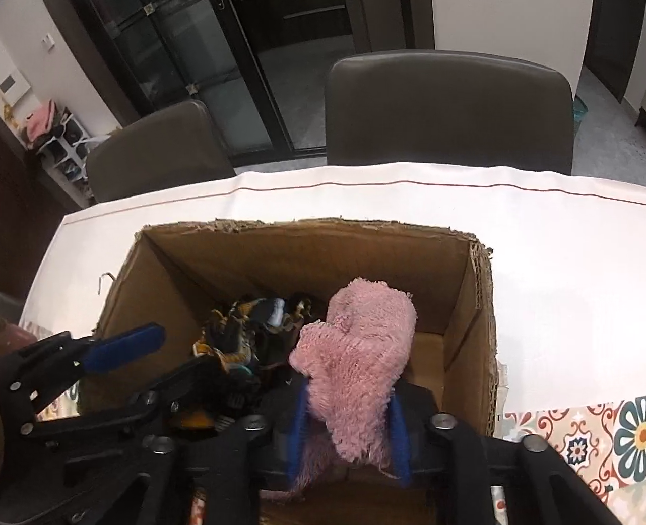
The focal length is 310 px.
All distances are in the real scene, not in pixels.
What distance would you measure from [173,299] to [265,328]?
10.7cm

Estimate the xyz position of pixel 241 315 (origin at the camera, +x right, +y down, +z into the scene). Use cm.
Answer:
(-5.6, 3.5, 20.6)

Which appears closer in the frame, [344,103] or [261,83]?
[344,103]

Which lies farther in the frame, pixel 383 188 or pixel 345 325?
pixel 383 188

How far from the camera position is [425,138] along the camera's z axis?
1.303ft

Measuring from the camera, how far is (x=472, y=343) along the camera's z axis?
13.9 cm

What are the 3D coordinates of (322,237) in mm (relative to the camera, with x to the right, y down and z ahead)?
(0, -14, 169)

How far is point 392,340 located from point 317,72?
2.582 m

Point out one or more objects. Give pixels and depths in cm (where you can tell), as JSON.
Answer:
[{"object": "scarf", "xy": [247, 328], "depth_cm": 18.9}, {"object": "desk", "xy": [595, 263], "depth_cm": 24.6}, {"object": "cardboard box", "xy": [479, 338], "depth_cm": 12.5}, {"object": "floral tiled tablecloth", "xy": [645, 439]}]

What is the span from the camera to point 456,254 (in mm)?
151

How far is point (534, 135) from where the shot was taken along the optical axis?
339 millimetres

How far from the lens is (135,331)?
0.162 metres

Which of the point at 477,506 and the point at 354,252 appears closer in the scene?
the point at 477,506

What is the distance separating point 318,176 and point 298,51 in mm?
2952

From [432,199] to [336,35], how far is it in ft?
9.840

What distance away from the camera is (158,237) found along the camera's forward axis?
210mm

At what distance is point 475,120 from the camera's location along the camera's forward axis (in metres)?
0.360

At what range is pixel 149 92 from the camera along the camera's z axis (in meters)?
1.293
